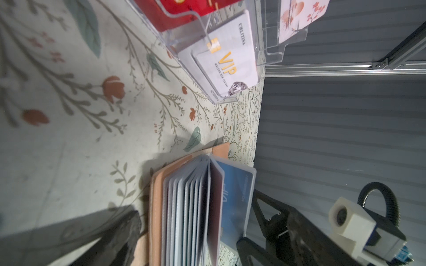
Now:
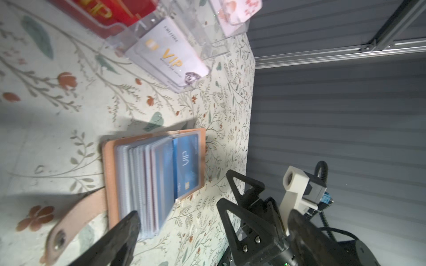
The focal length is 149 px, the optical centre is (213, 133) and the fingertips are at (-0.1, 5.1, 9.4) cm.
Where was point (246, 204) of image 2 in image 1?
[272, 233]
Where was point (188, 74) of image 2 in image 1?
[236, 83]
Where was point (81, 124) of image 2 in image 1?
[125, 151]
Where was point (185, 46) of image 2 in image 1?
[249, 50]
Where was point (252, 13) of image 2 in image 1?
[313, 19]
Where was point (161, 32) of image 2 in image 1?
[232, 30]
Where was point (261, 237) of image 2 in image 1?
out of view
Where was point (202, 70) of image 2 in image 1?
[252, 80]
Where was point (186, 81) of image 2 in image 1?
[230, 91]
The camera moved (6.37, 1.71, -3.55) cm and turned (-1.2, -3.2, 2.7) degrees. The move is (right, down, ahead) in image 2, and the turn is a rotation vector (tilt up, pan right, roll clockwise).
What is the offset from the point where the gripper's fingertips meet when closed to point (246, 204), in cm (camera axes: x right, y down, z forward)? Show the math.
Match in image 1: (272, 233)
Lens distortion: small
Without the rotation = (272, 233) rotated by (1.2, 3.2, -2.7) degrees = (286, 228)
Shift in x = 286 - 246 = 40 px
Pixels from centre = 286 - 213 = 73 px
Depth = (focal length × move right - pixels from centre × move ahead) / shift = (149 × 6.37 - 73 × (-3.55)) / 40 = (949.13 - (-259.15)) / 40 = 1208.28 / 40 = 30.2 cm
Right of the camera ≈ 6.8 cm
Down from the camera ≈ 13.4 cm
From the fingertips = (right, down, depth) - fingertips = (6.8, 13.4, 30.2) - (-0.1, 5.1, 9.4) = (6.9, 8.3, 20.8) cm
Would closing now pinch that exact spot? no
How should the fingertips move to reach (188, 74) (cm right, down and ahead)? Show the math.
Match in image 1: (236, 83)
Lens distortion: small
Without the rotation = (236, 83) rotated by (1.2, 3.2, -2.7) degrees = (242, 78)
Shift in x = 242 - 188 = 54 px
Pixels from centre = 242 - 213 = 29 px
Depth = (focal length × move right - pixels from centre × move ahead) / shift = (149 × 6.37 - 29 × (-3.55)) / 54 = (949.13 - (-102.95)) / 54 = 1052.08 / 54 = 19.5 cm
Right of the camera ≈ -3.2 cm
Down from the camera ≈ -7.2 cm
From the fingertips = (right, down, depth) - fingertips = (-3.2, -7.2, 19.5) - (-0.1, 5.1, 9.4) = (-3.1, -12.3, 10.1) cm
Would closing now pinch that exact spot? no
